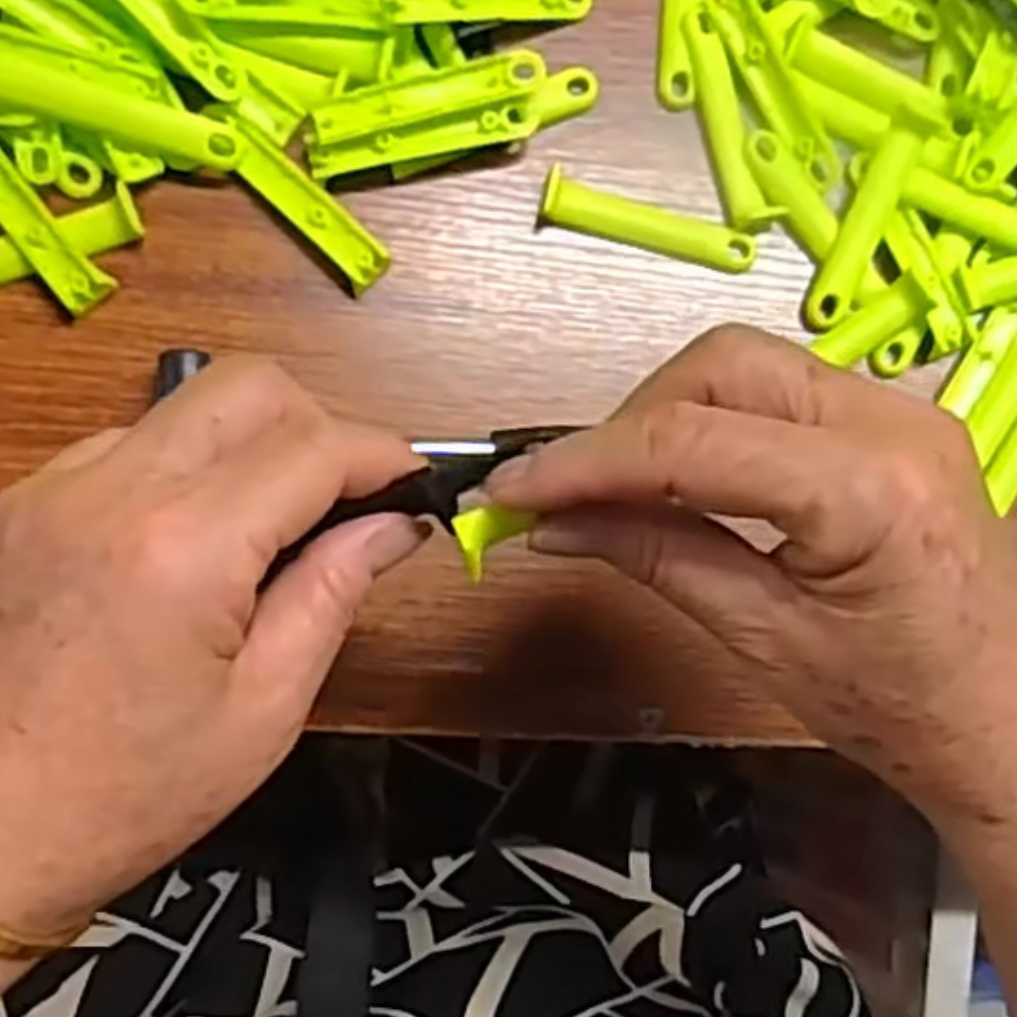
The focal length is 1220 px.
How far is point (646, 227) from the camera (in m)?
0.410
